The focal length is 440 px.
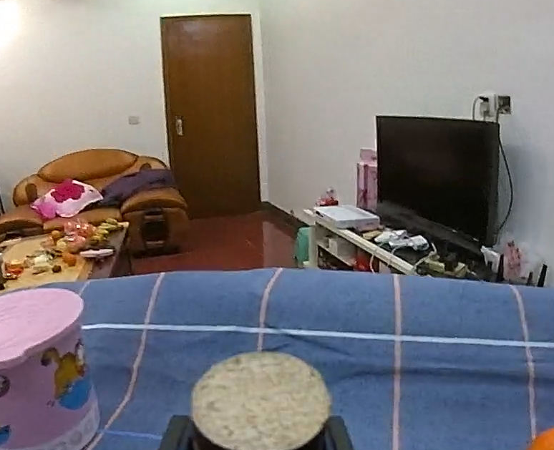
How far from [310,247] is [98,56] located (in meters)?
2.872

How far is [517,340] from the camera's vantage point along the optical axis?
250 millimetres

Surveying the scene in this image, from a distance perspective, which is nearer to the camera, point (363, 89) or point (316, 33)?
point (363, 89)

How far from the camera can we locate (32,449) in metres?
0.195

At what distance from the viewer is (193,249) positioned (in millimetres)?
3360

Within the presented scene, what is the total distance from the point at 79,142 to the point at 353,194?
2613 mm

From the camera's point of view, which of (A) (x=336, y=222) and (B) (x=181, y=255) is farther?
(B) (x=181, y=255)

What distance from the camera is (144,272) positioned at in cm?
287.6

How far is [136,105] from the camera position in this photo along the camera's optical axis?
3940 mm

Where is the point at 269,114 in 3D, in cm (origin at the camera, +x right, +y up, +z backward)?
(-6.5, 109.0, -419.7)

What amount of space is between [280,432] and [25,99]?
4386mm

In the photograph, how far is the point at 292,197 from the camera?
3.806m

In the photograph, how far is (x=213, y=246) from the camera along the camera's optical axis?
3451 millimetres

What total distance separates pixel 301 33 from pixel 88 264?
97.90 inches

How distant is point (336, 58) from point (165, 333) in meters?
2.767

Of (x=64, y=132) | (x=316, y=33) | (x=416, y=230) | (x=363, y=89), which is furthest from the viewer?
(x=64, y=132)

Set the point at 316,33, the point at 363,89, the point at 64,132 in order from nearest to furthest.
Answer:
the point at 363,89 < the point at 316,33 < the point at 64,132

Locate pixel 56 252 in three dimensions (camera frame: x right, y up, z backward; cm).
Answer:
(-96.0, -8.8, -175.4)

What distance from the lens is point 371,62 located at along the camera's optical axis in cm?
234.8

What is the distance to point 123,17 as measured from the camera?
12.294 ft

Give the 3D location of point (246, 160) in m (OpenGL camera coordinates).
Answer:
(-0.299, 0.655, -4.401)

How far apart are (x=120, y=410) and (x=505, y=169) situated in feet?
5.209

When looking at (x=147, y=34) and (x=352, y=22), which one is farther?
(x=147, y=34)
